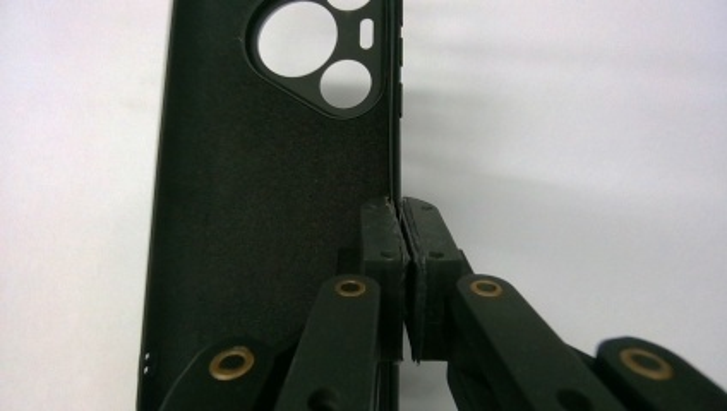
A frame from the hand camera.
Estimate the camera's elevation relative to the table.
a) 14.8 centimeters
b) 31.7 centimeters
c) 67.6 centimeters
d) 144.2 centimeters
a
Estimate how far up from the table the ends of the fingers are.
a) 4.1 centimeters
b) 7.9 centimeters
a
